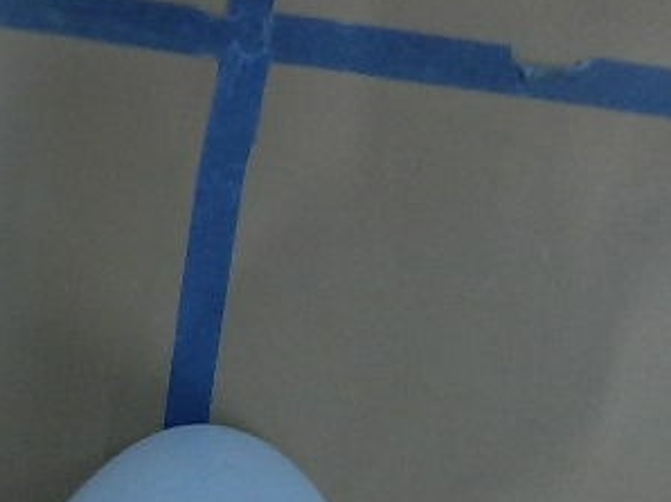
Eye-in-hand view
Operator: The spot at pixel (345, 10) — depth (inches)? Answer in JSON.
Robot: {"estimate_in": 8.4}
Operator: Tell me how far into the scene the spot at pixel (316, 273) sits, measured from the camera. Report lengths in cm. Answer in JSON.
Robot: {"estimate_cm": 22.5}
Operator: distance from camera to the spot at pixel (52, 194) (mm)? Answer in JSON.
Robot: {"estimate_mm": 216}
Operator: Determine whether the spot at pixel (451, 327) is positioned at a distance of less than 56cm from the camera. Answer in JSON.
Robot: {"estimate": true}
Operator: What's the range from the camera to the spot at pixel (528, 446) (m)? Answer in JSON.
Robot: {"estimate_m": 0.239}
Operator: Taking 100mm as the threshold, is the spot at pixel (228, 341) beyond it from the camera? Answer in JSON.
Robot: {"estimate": true}
